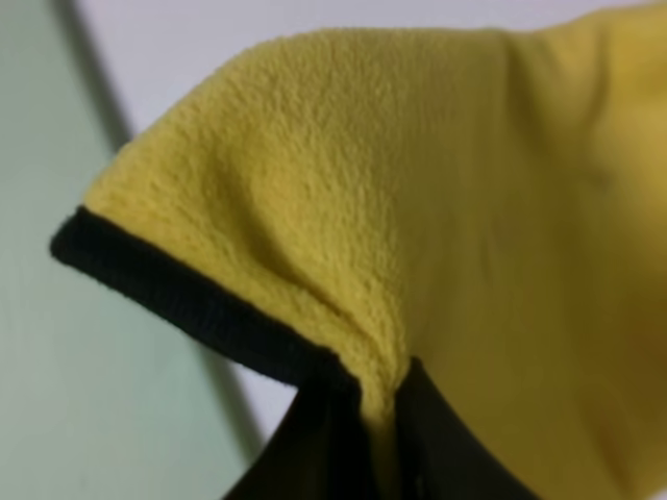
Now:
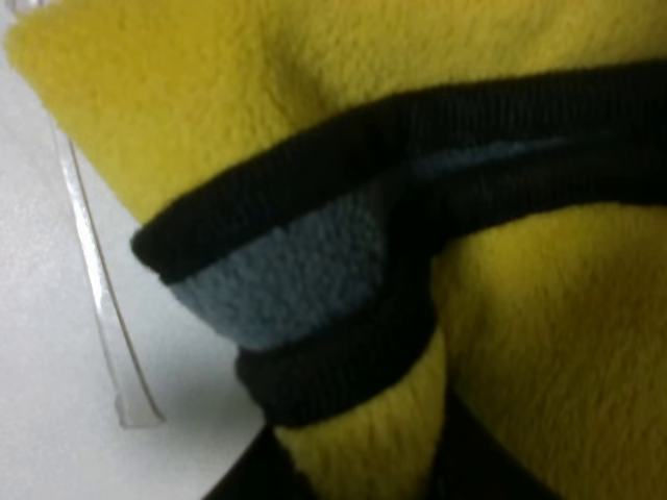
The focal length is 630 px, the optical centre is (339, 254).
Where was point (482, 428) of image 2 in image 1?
on the gripper
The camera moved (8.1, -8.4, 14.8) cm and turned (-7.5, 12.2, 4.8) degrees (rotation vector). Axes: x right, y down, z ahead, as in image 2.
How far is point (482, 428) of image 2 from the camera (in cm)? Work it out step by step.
In image 1: it moves with the camera, so can't triangulate
Estimated depth ≈ 9.5 cm
